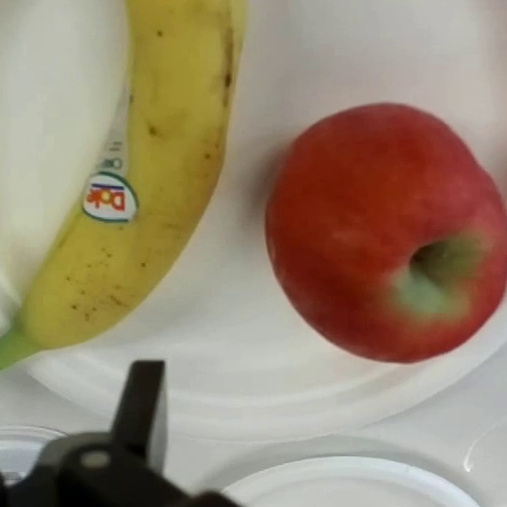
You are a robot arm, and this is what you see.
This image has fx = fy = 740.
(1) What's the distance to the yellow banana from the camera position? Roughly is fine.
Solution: Approximately 21 cm
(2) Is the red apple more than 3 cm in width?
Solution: Yep
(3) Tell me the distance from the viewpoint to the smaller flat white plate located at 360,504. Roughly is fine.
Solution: Approximately 32 cm
